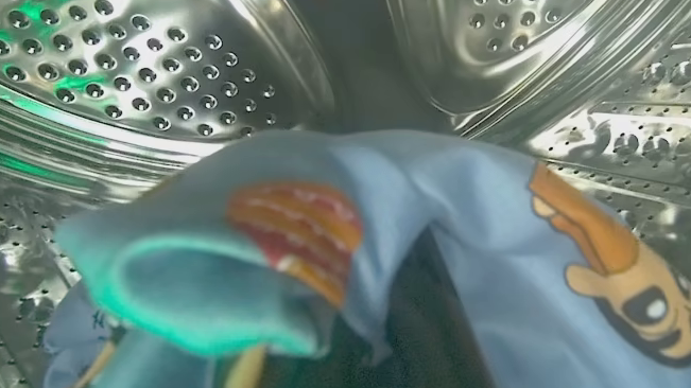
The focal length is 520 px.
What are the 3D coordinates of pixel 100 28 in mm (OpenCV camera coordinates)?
(-114, -77, 240)

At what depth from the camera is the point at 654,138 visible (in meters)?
0.220

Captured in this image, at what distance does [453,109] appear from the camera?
10.61 inches

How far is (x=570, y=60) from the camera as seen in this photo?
24.6 centimetres

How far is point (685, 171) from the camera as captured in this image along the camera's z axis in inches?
8.20

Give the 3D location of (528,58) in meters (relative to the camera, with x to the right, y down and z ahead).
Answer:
(0.092, -0.067, 0.249)

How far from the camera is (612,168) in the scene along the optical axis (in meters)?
0.236

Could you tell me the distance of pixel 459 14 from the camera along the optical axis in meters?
0.240

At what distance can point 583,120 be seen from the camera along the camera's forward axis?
24.8cm

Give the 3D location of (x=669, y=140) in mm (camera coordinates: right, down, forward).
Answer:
(141, -22, 214)

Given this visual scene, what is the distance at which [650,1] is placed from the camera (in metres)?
0.214

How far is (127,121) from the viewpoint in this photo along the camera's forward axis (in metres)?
0.271
